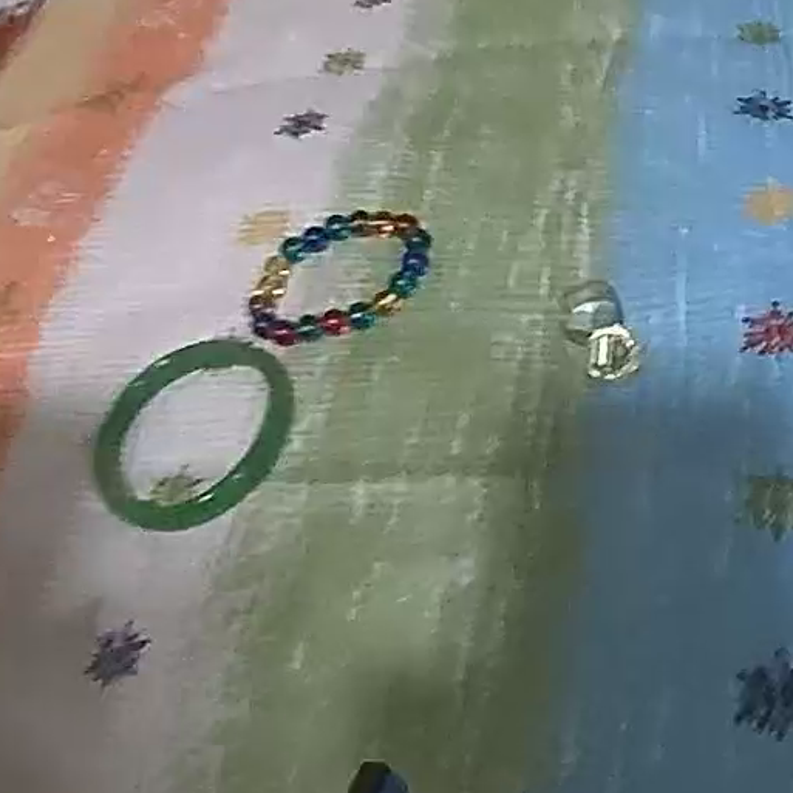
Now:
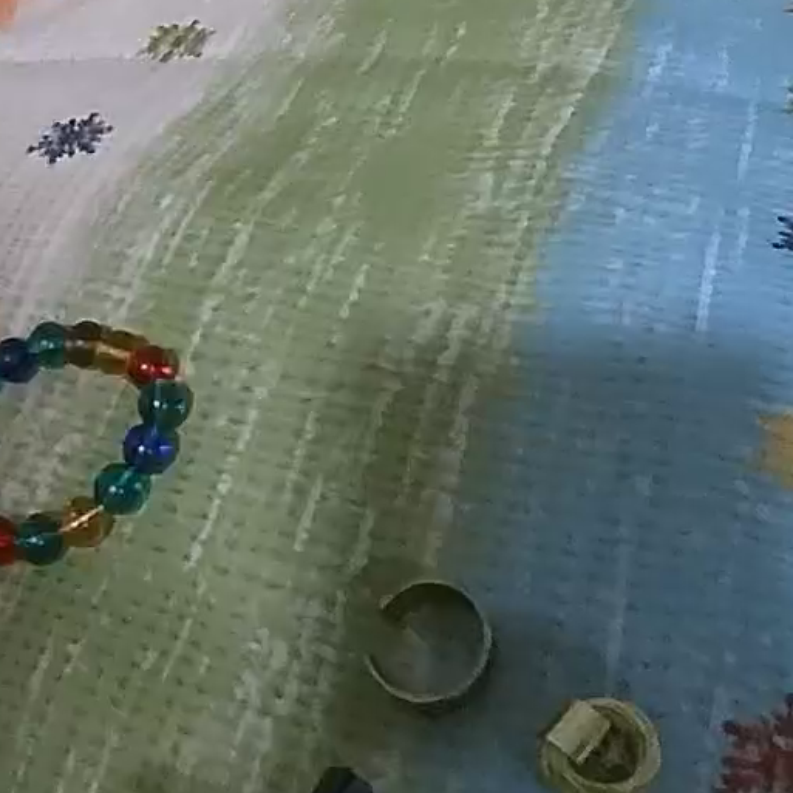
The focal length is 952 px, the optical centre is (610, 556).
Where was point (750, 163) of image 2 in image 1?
[718, 72]
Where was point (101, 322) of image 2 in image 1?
[367, 210]
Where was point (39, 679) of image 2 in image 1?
[381, 370]
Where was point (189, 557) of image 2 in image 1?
[455, 302]
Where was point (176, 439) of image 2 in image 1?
[433, 254]
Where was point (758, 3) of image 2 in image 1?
out of view
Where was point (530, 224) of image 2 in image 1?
[600, 126]
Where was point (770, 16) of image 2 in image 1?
out of view
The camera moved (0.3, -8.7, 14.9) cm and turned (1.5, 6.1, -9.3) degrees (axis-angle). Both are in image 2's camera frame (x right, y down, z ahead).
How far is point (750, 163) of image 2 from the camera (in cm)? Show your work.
In image 1: (718, 72)
Lens distortion: too large to triangulate
Depth by eye ~ 21.5 cm
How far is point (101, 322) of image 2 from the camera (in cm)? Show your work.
In image 1: (367, 210)
Lens distortion: too large to triangulate
Depth by eye ~ 17.8 cm
